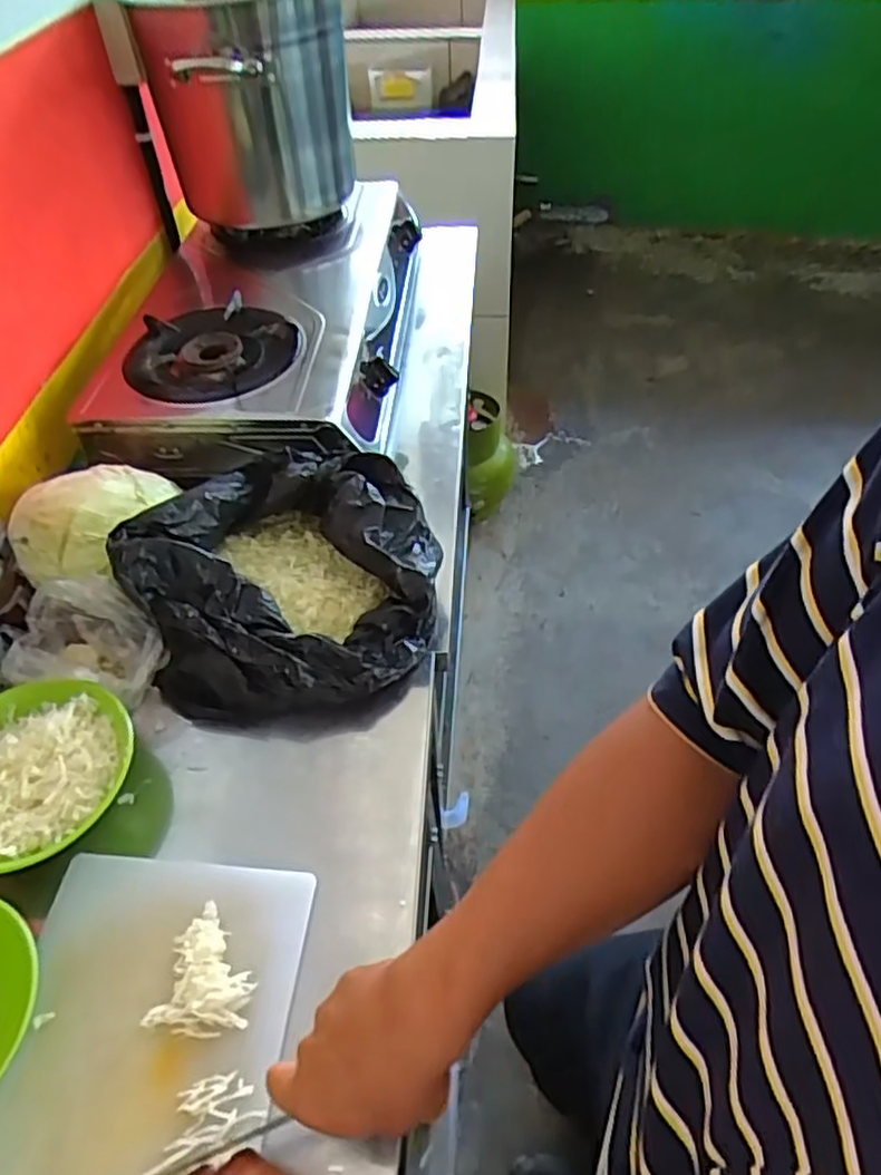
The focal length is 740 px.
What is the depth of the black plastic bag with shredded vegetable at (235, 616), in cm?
74.3
